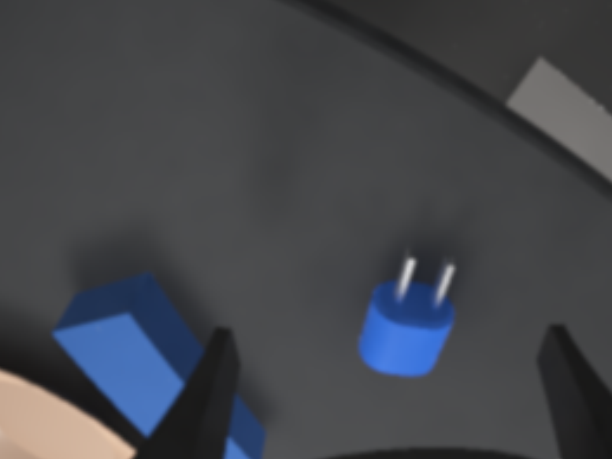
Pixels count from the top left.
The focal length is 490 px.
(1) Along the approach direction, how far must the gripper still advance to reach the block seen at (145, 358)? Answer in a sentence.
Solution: Looking down the gripper's axis, the fingertips are behind the block seen at (145, 358) by 1.0 cm.
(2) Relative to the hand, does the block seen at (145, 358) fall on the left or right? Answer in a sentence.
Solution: In the photo, the block seen at (145, 358) is found to the left of the gripper.
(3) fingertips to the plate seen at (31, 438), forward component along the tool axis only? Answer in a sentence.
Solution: Depth-wise, along the approach, the plate lies in front of the fingers by 3.0 cm.
